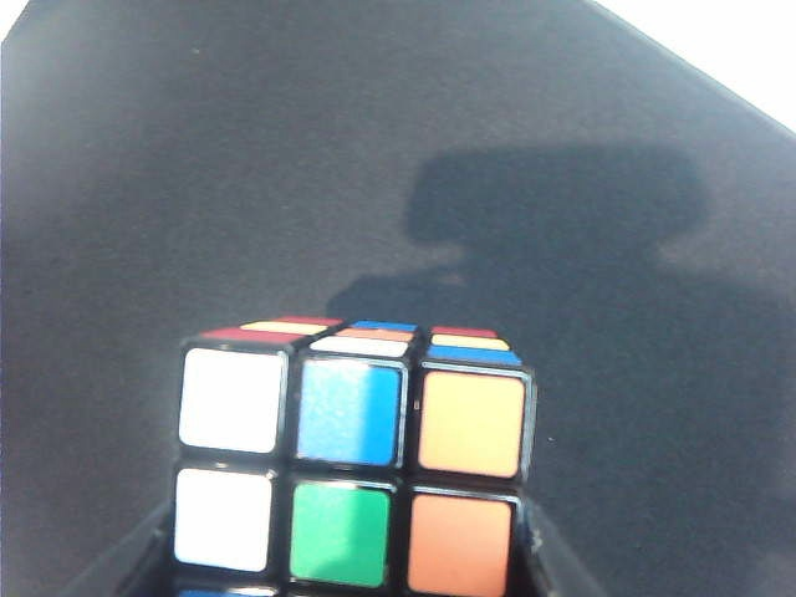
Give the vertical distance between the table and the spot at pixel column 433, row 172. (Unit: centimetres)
approx. 0.0 centimetres
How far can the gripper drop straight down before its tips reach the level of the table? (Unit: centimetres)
approx. 8.0 centimetres
